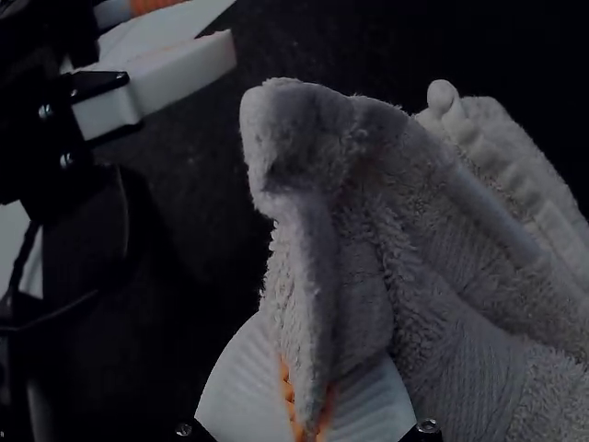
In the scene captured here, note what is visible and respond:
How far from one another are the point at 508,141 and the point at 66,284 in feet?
1.11

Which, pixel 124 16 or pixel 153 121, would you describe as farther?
pixel 153 121

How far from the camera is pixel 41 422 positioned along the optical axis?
300mm

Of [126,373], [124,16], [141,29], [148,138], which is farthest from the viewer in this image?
[141,29]

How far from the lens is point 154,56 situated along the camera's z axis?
0.15m

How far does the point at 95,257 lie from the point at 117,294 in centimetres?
4.7

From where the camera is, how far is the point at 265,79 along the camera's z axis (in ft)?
1.01

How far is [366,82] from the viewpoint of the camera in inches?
10.17

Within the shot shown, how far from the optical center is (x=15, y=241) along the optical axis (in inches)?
19.07

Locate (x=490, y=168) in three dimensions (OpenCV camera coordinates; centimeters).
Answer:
(6.6, -2.2, 16.6)

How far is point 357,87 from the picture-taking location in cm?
26.1

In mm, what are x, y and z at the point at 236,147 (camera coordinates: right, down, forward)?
(-39, -49, 299)

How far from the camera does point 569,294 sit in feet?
0.45

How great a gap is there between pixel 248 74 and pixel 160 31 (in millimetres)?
183

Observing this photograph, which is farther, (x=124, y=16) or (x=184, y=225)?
(x=184, y=225)

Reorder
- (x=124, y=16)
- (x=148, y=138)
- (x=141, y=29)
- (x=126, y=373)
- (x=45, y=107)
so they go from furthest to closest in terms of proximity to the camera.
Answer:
(x=141, y=29), (x=148, y=138), (x=126, y=373), (x=124, y=16), (x=45, y=107)

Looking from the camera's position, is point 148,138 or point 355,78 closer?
point 355,78

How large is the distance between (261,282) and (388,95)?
0.11 m

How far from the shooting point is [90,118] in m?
0.15

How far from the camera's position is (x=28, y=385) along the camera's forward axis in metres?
0.32

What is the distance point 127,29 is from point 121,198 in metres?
0.27

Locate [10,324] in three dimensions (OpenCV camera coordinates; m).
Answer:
(-0.239, 0.077, 0.346)

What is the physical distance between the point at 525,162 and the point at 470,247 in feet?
0.13
